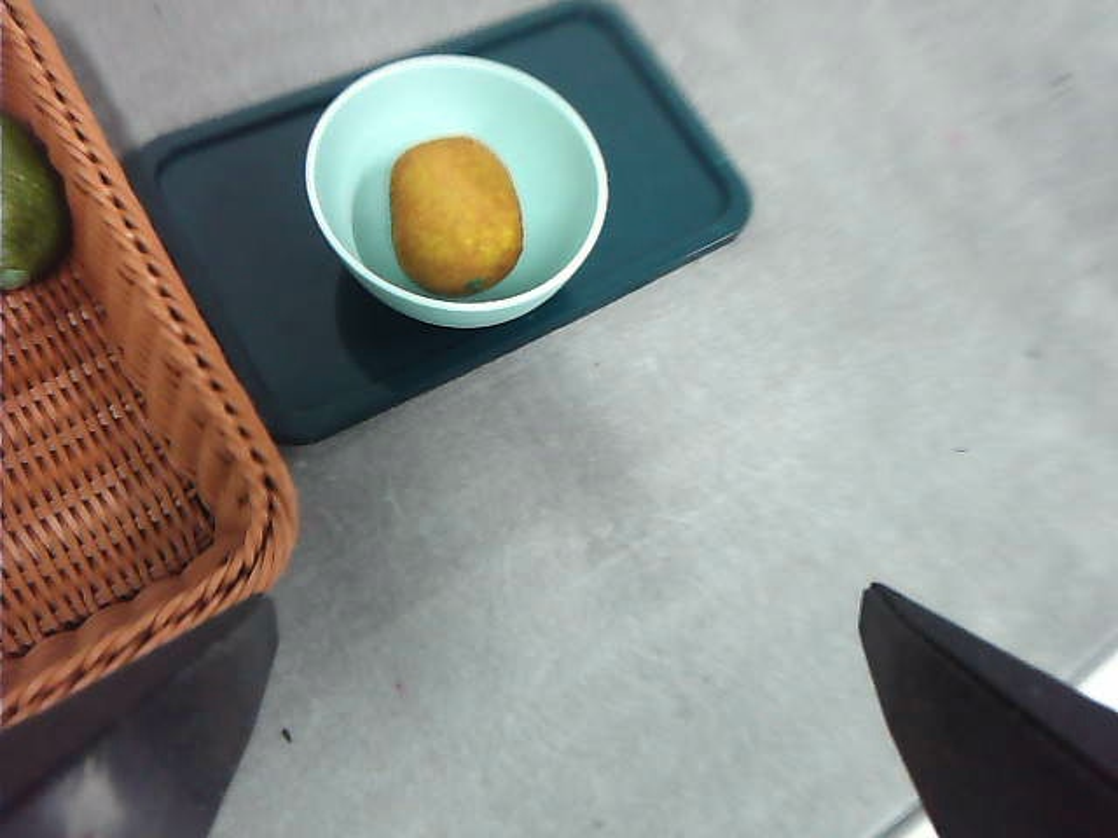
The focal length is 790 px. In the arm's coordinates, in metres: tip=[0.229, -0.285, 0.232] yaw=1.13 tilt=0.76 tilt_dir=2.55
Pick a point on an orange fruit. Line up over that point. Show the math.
Orange fruit: pixel (456, 213)
Spot straight below the gripper: (500, 696)
Offset right in the image: about -0.028 m
Offset up in the image: about 0.186 m
Image right, in the arm's axes = (cos(yaw), sin(yaw)) = (cos(1.13), sin(1.13)) = (0.427, 0.904)
Image up, in the arm's axes = (-sin(yaw), cos(yaw)) = (-0.904, 0.427)
Move = offset right * image right + offset up * image up = -0.028 * (0.427, 0.904) + 0.186 * (-0.904, 0.427) = (-0.180, 0.054) m
Goal = tip + move = (0.229, -0.285) + (-0.180, 0.054) = (0.049, -0.231) m
Length of the move = sqrt((-0.180)^2 + 0.054^2) = 0.188 m
Lined up already (within 0.02 m)? 0.188 >= 0.02, so no
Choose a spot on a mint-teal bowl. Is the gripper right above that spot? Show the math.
Mint-teal bowl: pixel (559, 123)
Spot straight below the gripper: (500, 696)
Offset right in the image: about 0.014 m
Offset up in the image: about 0.237 m
Image right, in the arm's axes = (cos(yaw), sin(yaw)) = (cos(1.13), sin(1.13)) = (0.427, 0.904)
Image up, in the arm's axes = (-sin(yaw), cos(yaw)) = (-0.904, 0.427)
Move = offset right * image right + offset up * image up = 0.014 * (0.427, 0.904) + 0.237 * (-0.904, 0.427) = (-0.208, 0.114) m
Goal = tip + move = (0.229, -0.285) + (-0.208, 0.114) = (0.021, -0.171) m
Length of the move = sqrt((-0.208)^2 + 0.114^2) = 0.237 m
Lined up (within 0.02 m)? 0.237 >= 0.02, so no
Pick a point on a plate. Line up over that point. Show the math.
Plate: pixel (682, 166)
Spot straight below the gripper: (500, 696)
Offset right in the image: about 0.084 m
Offset up in the image: about 0.258 m
Image right, in the arm's axes = (cos(yaw), sin(yaw)) = (cos(1.13), sin(1.13)) = (0.427, 0.904)
Image up, in the arm's axes = (-sin(yaw), cos(yaw)) = (-0.904, 0.427)
Move = offset right * image right + offset up * image up = 0.084 * (0.427, 0.904) + 0.258 * (-0.904, 0.427) = (-0.197, 0.186) m
Goal = tip + move = (0.229, -0.285) + (-0.197, 0.186) = (0.032, -0.099) m
Length of the move = sqrt((-0.197)^2 + 0.186^2) = 0.271 m
Lined up already (within 0.02 m)? 0.271 >= 0.02, so no
